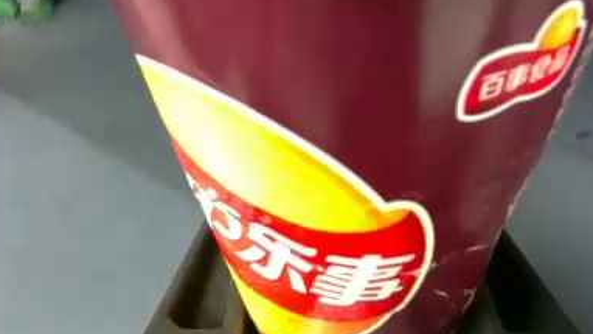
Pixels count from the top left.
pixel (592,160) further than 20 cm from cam Yes.
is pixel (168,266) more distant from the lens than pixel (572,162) No.
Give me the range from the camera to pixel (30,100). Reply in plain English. Pixel (30,100) appears at a camera distance of 33.7 cm.
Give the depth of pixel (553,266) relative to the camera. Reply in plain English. Seen from the camera, pixel (553,266) lies at a depth of 25.4 cm.
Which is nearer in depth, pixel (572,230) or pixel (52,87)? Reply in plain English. Between pixel (572,230) and pixel (52,87), the one closer to the camera is pixel (572,230).
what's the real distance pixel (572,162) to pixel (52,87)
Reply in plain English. Between pixel (572,162) and pixel (52,87), the distance is 33.4 cm.
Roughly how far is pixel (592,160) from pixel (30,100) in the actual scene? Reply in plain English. The 3D distance between pixel (592,160) and pixel (30,100) comes to 35.5 cm.
